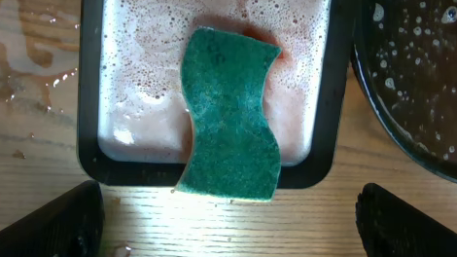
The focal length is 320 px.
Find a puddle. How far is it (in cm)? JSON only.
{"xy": [5, 34], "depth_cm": 22.8}
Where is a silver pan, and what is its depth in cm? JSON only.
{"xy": [92, 57], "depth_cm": 23.2}
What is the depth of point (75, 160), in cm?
25.2
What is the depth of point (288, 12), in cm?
25.4
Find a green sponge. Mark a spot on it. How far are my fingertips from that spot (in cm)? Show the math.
Where the fingertips would meet: pixel (228, 198), depth ≈ 9.5 cm
Green sponge: pixel (230, 110), depth ≈ 22.7 cm
Forward = object depth - fingertip depth = 22.7 - 9.5 = 13.2 cm
Right of the fingertips ≈ 0.1 cm
Down from the fingertips ≈ -1.7 cm
Straight-line distance = sqrt(forward^2 + right^2 + down^2) = sqrt(13.2^2 + 0.1^2 + (-1.7)^2) = 13.3 cm
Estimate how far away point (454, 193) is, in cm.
32.4
